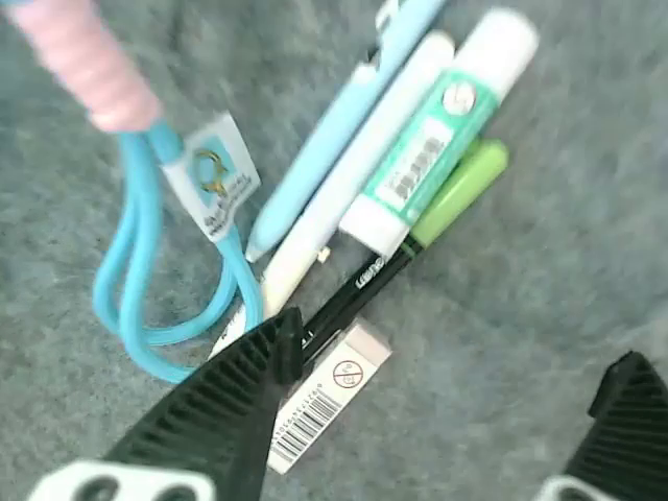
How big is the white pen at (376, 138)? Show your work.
Physical size ≈ 10.2 cm
Edges: (264, 301), (447, 36)
Apparent size = √((447 - 264)² + (301 - 36)²) = 322 px
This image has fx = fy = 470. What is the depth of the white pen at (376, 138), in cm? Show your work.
Distance = focal length · physical size / apparent size = 470 · 10.2 / 322 = 14.9 cm
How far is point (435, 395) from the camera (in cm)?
17.1
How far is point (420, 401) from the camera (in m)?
0.172
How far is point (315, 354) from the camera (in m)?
0.161
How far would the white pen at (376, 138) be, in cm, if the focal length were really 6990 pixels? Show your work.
Distance = focal length · physical size / apparent size = 6990 · 10.2 / 322 = 221.4 cm
